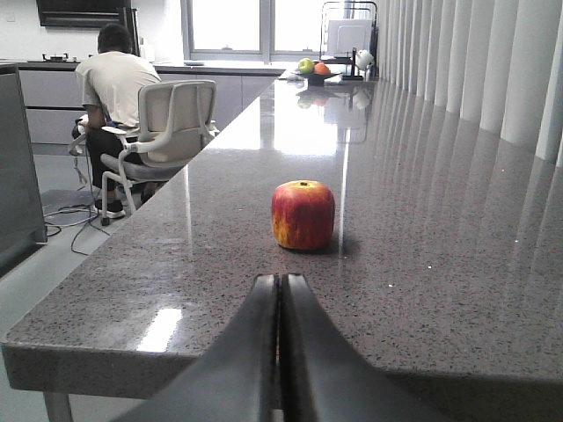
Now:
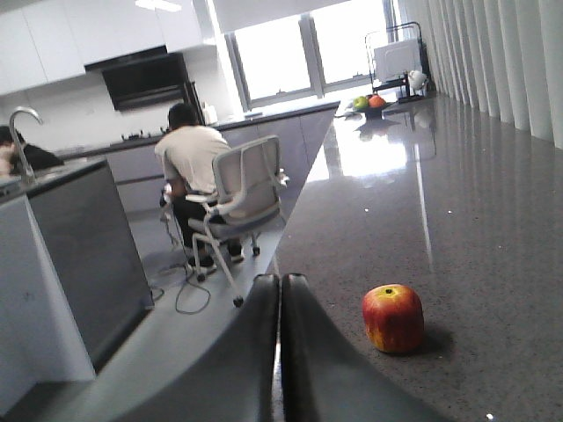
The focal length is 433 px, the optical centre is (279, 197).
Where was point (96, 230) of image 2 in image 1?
out of view
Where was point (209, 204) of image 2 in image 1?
[128, 139]
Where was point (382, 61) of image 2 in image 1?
[334, 35]
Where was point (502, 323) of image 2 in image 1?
[412, 239]
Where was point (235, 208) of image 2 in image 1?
[156, 149]
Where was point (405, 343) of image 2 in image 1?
[311, 238]
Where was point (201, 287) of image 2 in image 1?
[103, 231]
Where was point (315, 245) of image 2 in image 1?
[233, 164]
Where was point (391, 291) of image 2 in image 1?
[306, 184]
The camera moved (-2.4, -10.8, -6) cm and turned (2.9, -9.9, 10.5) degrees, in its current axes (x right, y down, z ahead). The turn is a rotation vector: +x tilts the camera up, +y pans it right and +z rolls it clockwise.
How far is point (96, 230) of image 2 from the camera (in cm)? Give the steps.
In image 1: out of view, so can't triangulate
Estimated depth ≈ 215.2 cm
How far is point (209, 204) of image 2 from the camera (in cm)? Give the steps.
In image 1: (128, 139)
Lens distortion: small
Corrected for the turn = (128, 139) rotated by (-2.9, 9.9, -10.5) degrees = (202, 184)
Shift in y = 184 − 204 = -20 px
Pixels from centre = 184 − 197 = -13 px
Depth = (focal length × move down − pixels from centre × move ahead) ÷ shift = (433 × (-10.8) − (-13) × (-6)) ÷ (-20) = (-4676.4 − 78) ÷ (-20) = -4754.4 ÷ (-20) = 237.7 cm
